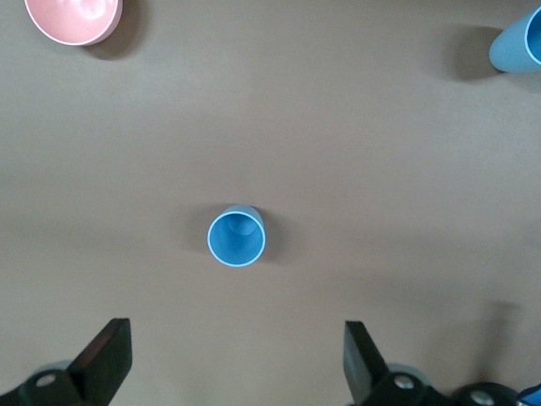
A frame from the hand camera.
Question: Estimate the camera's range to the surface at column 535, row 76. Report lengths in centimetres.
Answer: 53.1 centimetres.

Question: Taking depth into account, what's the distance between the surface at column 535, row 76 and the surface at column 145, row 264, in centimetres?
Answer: It's about 67.8 centimetres.

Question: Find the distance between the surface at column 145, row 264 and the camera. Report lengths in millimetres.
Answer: It's about 622 millimetres away.

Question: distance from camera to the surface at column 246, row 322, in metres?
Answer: I'd say 0.634 metres.

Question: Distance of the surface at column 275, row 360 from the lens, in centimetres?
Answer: Maybe 64.6 centimetres.

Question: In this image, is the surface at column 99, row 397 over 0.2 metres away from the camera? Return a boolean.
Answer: false

